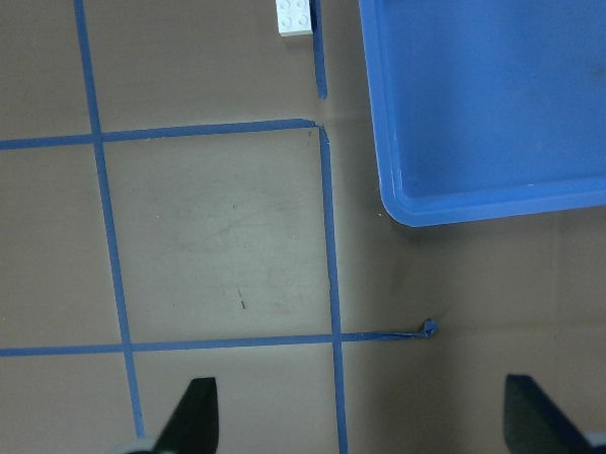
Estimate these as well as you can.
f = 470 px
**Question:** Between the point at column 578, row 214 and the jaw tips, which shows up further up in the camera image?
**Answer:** the point at column 578, row 214

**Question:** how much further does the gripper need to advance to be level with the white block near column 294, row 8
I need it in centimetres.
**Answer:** 31.4 cm

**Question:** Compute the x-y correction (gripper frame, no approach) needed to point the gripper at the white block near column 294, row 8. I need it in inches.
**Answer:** left 1.7 in; up 8.7 in

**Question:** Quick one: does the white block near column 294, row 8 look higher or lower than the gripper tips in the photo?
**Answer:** higher

